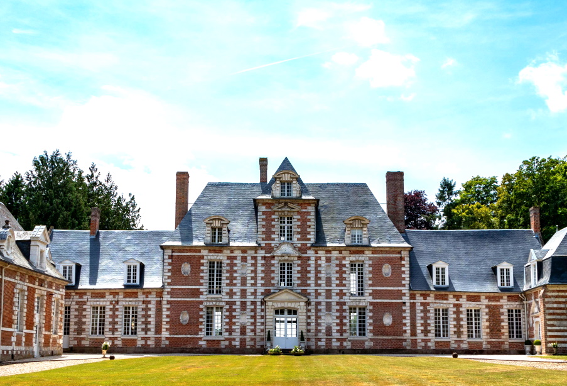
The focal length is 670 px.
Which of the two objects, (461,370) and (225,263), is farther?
(225,263)

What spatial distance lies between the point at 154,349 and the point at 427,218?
3320cm

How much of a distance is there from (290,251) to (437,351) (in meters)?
11.0

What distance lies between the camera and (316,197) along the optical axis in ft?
146

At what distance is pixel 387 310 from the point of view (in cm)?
4152

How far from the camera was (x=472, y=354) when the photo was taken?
4032cm

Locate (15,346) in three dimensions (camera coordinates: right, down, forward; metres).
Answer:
(-12.44, 7.10, 30.69)

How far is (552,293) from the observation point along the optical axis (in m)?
36.7

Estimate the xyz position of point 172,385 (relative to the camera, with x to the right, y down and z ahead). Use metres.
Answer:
(-2.67, 4.63, 15.85)

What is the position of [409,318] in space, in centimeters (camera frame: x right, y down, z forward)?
(794, 789, 4162)

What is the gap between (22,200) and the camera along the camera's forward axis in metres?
59.2

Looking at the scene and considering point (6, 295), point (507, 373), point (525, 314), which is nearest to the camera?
point (507, 373)

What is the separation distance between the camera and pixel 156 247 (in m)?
45.9

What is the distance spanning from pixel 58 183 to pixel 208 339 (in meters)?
25.6

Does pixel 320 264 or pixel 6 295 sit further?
pixel 320 264

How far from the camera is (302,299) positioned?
41290mm

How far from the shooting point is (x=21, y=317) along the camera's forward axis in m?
31.9

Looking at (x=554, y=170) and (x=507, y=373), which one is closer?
(x=507, y=373)

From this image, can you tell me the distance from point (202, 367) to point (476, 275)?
2497 centimetres

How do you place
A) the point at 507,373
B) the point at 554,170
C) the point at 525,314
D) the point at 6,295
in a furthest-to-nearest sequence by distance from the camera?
the point at 554,170
the point at 525,314
the point at 6,295
the point at 507,373

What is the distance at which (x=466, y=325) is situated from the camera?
137ft

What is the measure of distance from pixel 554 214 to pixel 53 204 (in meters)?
41.5

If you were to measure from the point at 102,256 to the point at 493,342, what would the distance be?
26199mm
